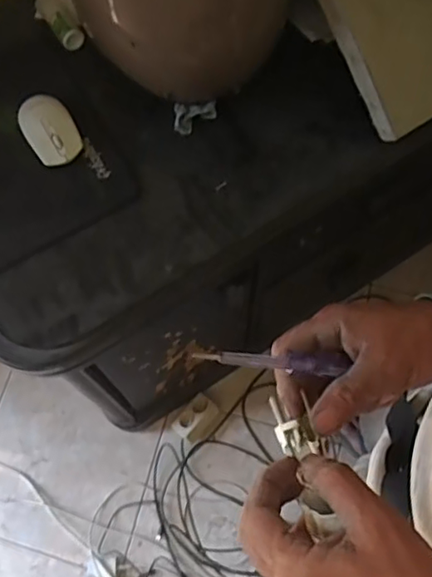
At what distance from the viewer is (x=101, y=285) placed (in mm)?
638

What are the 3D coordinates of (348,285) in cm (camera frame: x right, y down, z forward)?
(28.3, -0.9, 127.8)

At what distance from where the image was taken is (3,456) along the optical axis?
1.403m

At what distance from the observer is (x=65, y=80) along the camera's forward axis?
72.9 cm

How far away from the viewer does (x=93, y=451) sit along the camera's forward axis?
4.463 ft

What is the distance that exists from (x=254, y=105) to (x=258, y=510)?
0.511 m

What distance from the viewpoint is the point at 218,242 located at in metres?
0.651

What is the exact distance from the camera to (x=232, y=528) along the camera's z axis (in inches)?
52.04

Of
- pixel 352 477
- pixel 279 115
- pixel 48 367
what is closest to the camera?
pixel 352 477

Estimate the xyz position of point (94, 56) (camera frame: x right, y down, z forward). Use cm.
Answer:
(-15.7, -30.0, 73.8)

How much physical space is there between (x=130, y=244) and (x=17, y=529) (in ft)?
3.143

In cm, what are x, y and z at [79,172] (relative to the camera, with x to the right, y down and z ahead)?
(-16.4, -13.9, 68.8)

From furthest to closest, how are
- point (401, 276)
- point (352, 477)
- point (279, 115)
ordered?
point (401, 276)
point (279, 115)
point (352, 477)

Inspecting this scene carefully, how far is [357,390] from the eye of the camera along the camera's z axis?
361mm

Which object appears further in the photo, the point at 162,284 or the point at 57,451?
the point at 57,451

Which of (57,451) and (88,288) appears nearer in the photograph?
(88,288)

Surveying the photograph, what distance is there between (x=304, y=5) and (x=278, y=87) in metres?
0.097

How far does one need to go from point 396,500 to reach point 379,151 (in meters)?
0.406

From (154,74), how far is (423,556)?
1.790 ft

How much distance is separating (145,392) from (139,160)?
2.114 ft

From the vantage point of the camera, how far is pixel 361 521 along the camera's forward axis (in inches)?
12.49

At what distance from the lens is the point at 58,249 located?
0.659 meters

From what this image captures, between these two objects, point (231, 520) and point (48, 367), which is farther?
point (231, 520)
